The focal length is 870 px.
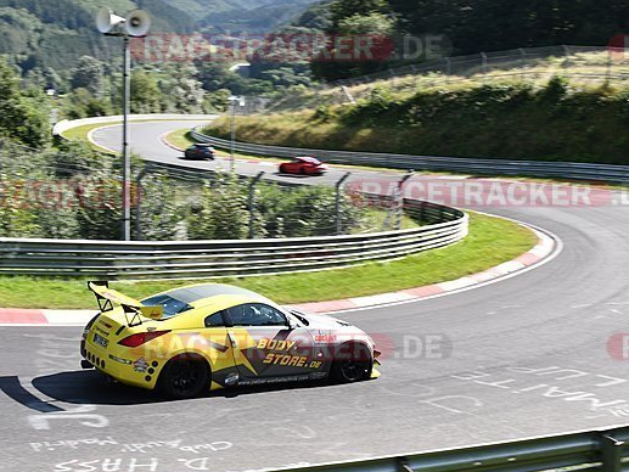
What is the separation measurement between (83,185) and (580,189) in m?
26.4

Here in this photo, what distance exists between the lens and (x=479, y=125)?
53.5 meters

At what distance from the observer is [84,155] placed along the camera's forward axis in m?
23.1

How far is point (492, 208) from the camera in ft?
113

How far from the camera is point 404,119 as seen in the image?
57.6 meters

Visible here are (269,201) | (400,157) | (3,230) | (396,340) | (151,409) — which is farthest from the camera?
(400,157)

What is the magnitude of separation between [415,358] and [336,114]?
4920 centimetres

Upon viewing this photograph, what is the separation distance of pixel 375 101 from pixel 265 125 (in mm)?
9525

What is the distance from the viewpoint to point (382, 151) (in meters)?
55.8

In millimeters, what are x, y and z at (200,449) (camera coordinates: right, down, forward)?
(-1228, 2291, 9337)

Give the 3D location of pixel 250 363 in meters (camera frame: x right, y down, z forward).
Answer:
(-0.85, 1.68, 11.50)

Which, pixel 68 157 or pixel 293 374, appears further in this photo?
pixel 68 157

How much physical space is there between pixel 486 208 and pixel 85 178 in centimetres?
1900

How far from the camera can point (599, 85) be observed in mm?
51105

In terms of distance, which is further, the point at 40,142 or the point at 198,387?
the point at 40,142

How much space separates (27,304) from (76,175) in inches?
196

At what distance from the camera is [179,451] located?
30.3 feet

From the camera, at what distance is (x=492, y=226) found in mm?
29102

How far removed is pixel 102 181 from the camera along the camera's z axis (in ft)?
64.8

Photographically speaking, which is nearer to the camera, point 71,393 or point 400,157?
point 71,393

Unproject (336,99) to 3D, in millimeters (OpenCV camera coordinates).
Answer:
(1635, -10261, 65219)

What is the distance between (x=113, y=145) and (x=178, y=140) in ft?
24.1

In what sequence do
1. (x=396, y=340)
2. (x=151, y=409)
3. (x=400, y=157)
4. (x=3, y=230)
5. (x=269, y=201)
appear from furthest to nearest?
(x=400, y=157)
(x=269, y=201)
(x=3, y=230)
(x=396, y=340)
(x=151, y=409)
